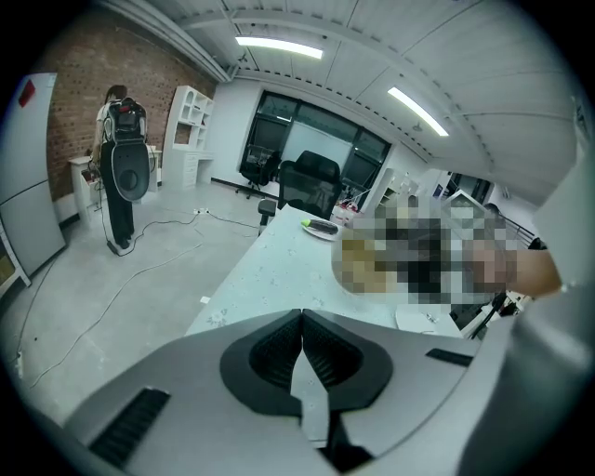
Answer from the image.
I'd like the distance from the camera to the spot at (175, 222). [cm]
135 cm.
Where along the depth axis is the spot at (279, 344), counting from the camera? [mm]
66 mm.
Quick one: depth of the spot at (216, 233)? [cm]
148 cm.
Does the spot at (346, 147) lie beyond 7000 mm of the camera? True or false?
False.
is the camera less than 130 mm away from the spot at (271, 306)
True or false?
False.
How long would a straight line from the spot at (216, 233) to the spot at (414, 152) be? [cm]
470 cm.
